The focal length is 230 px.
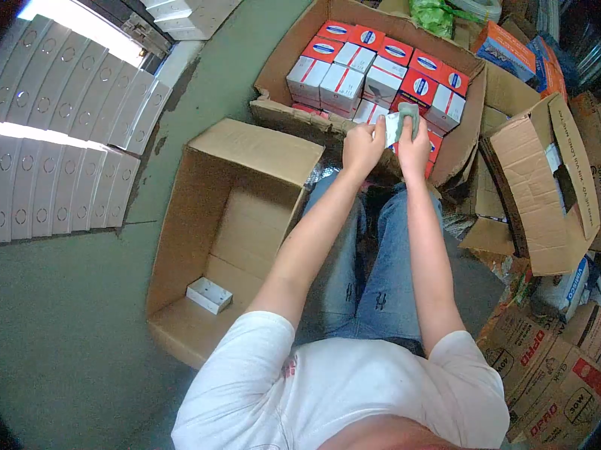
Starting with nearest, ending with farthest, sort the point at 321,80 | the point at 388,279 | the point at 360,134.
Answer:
the point at 360,134
the point at 388,279
the point at 321,80

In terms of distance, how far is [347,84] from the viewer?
65.4cm

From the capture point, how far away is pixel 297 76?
66.7 centimetres

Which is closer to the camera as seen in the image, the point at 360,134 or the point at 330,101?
the point at 360,134

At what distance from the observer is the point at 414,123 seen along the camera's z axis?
0.364 m

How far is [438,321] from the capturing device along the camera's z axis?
0.967 ft

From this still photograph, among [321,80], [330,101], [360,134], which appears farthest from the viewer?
[330,101]

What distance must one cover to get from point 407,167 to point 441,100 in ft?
1.699

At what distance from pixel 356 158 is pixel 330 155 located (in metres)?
0.193

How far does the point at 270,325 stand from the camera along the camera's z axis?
0.251 m

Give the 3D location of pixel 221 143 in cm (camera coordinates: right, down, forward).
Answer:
(-16.7, -17.3, 44.9)

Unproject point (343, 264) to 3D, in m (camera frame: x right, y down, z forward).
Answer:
(0.083, 0.076, 0.436)

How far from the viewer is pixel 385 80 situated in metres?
0.639

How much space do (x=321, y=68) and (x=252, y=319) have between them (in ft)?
2.544

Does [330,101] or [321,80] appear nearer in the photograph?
[321,80]

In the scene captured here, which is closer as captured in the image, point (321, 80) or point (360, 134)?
point (360, 134)

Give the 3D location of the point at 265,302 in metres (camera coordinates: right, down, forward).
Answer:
(-0.048, 0.104, 0.297)

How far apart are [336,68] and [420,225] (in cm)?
62.1

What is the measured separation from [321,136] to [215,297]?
639 mm

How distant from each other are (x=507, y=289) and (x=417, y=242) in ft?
3.698

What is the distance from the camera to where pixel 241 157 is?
0.431 metres

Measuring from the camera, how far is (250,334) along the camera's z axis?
23.5 centimetres

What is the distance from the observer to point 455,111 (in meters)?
0.602
